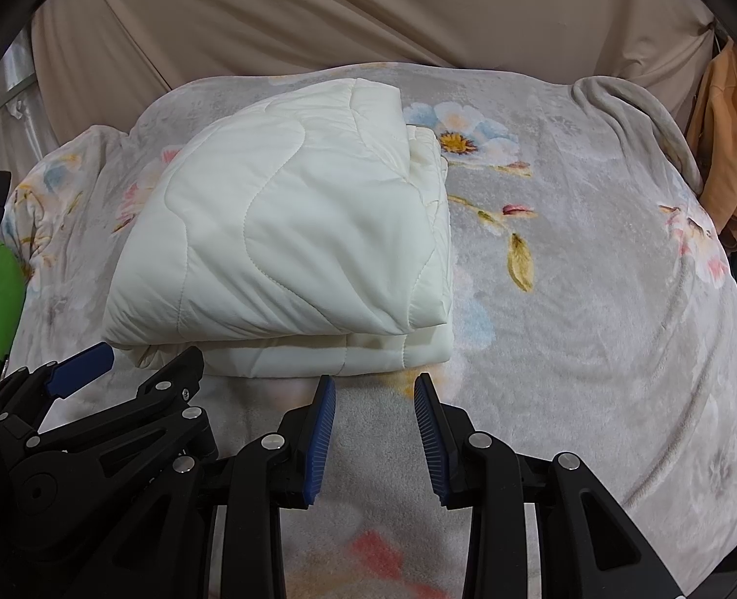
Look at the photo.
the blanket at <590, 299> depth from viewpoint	0.227 m
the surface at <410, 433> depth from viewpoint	0.184 m
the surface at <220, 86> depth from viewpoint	0.457 m
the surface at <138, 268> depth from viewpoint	0.148 m
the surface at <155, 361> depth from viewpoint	0.182 m
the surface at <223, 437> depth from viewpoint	0.184 m
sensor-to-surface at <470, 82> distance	0.433 m
